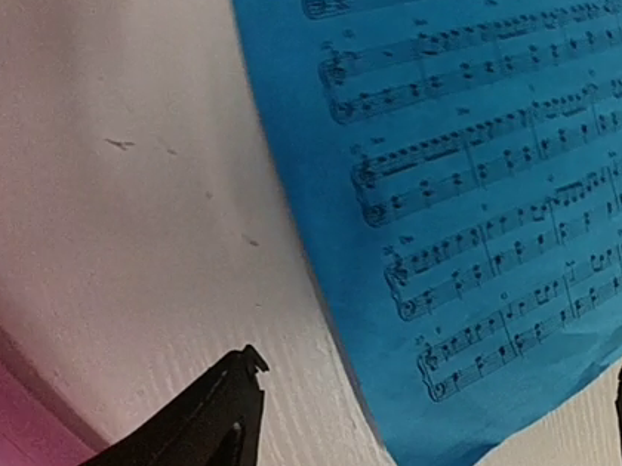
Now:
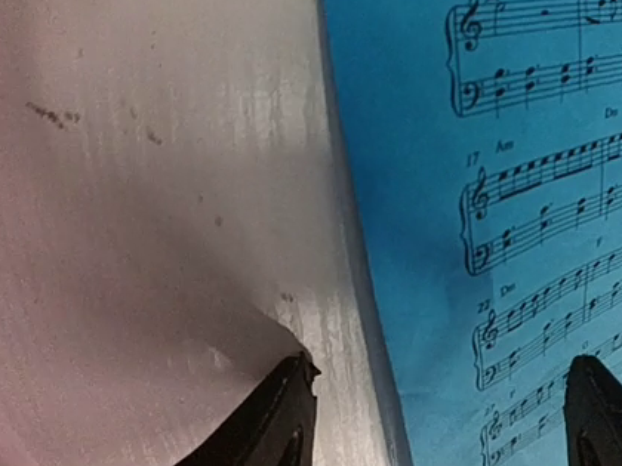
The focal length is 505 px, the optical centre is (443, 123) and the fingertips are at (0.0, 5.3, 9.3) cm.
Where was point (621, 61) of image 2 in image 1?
[461, 75]
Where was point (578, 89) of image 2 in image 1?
[428, 98]
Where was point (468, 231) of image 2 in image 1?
[362, 196]
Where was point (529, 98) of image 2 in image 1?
[390, 108]
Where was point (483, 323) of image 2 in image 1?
[391, 264]
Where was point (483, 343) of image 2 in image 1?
[396, 280]
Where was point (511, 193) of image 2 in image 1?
[392, 171]
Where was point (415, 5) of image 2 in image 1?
[298, 65]
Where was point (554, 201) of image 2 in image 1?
[431, 176]
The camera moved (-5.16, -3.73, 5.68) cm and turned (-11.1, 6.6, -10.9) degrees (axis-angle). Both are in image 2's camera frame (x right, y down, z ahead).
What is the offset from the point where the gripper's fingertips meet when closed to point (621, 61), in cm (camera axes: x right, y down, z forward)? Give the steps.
Match in image 1: (461, 75)
Lens distortion: small
With the camera's turn undone = (461, 75) rotated by (11.1, -6.6, 10.9) degrees = (421, -28)
Disparity in x = 421 - 621 = -200 px
Pixels from centre = 421 - 443 = -22 px
Depth = (focal length × move right - pixels from centre × move ahead) / disparity = (505 × (-5.16) - (-22) × 5.68) / (-200) = (-2605.8 - (-124.96)) / (-200) = -2480.84 / (-200) = 12.4 cm
Right of the camera ≈ 4.6 cm
Down from the camera ≈ -1.6 cm
Offset = (right, down, depth) - fingertips = (4.6, -1.6, 12.4) - (0.0, 5.3, 9.3) = (4.6, -6.9, 3.1) cm
If I closed now, would that point be between the fingertips? no
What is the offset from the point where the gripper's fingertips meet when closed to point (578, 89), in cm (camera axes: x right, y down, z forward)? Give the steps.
Match in image 1: (428, 98)
Lens distortion: small
With the camera's turn undone = (428, 98) rotated by (11.1, -6.6, 10.9) degrees = (383, -11)
Disparity in x = 383 - 578 = -195 px
Pixels from centre = 383 - 443 = -60 px
Depth = (focal length × move right - pixels from centre × move ahead) / disparity = (505 × (-5.16) - (-60) × 5.68) / (-195) = (-2605.8 - (-340.8)) / (-195) = -2265 / (-195) = 11.6 cm
Right of the camera = (x - centre x) × depth / focal length = (578 - 443) × 11.6 / 505 = 3.1 cm
Down from the camera = (y - centre y) × depth / focal length = (89 - 123) × 11.6 / 505 = -0.8 cm
Offset = (right, down, depth) - fingertips = (3.1, -0.8, 11.6) - (0.0, 5.3, 9.3) = (3.1, -6.1, 2.3) cm
If I closed now, would that point be between the fingertips? no
